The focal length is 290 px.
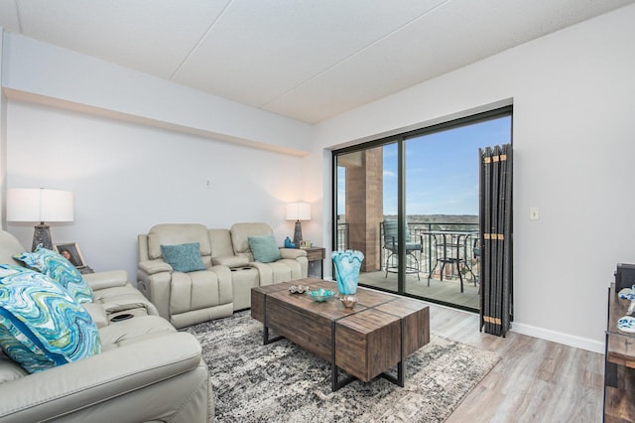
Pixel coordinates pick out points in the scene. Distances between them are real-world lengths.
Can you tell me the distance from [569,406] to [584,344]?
1.00 m

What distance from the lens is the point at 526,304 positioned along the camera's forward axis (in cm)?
268

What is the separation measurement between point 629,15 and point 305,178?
4.03 m

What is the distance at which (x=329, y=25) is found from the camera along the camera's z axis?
2.44 meters

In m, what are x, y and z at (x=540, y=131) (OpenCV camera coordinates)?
(2.01, -0.72, 2.62)

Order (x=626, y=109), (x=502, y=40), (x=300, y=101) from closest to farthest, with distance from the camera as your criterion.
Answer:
(x=626, y=109)
(x=502, y=40)
(x=300, y=101)

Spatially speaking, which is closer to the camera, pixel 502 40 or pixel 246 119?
pixel 502 40

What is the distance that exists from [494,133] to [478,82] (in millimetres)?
602

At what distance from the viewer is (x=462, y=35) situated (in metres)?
2.55

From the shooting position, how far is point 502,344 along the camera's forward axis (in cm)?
245

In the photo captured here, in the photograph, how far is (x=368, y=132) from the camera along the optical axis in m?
4.07

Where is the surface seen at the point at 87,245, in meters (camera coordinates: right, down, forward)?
(-2.52, 0.38, 3.18)

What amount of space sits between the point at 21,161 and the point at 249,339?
9.29ft

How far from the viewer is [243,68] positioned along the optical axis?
313 centimetres

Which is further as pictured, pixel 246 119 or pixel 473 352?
pixel 246 119

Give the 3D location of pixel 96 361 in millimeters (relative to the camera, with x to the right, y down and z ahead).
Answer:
(-720, 490, 947)

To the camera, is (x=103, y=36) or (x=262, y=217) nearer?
(x=103, y=36)

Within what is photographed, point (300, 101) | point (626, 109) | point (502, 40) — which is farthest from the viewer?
point (300, 101)

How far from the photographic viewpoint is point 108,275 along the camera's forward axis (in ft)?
8.68

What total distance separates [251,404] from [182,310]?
1492mm

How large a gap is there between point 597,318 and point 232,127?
14.1 ft

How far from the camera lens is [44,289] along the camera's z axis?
3.43 feet

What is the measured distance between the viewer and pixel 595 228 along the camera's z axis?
2.34 m
